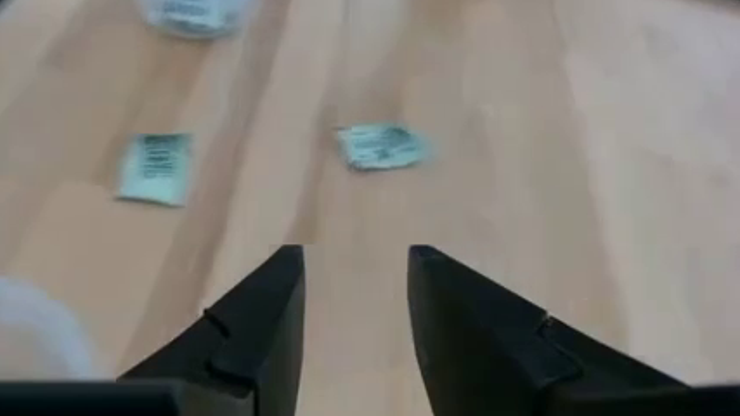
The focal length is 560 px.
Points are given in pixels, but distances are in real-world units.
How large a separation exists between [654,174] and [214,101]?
322 millimetres

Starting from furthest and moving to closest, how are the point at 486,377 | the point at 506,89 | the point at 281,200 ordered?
the point at 506,89 → the point at 281,200 → the point at 486,377

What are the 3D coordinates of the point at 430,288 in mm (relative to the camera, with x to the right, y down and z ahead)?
(9, 13, 93)

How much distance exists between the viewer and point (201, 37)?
373mm

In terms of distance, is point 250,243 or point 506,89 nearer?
point 250,243

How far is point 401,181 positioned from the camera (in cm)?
35.6

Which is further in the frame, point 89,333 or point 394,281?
point 394,281

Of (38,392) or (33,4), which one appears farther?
(33,4)

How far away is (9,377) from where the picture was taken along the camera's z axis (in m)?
0.223

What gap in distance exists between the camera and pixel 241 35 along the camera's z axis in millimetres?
389

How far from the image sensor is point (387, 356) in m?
0.286

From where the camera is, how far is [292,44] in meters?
0.399

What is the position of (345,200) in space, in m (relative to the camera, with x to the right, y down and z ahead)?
(-0.015, -0.005, 0.333)

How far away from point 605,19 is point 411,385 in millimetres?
434

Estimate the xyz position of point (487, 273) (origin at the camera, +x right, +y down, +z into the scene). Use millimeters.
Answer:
(66, 37, 336)

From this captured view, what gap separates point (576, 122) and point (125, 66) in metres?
0.330

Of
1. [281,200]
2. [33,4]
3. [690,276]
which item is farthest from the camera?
[690,276]

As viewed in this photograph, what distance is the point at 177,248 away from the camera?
28.1cm

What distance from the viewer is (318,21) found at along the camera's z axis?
0.424 meters

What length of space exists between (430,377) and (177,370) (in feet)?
0.159

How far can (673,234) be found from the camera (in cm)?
40.5

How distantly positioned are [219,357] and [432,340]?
0.138ft
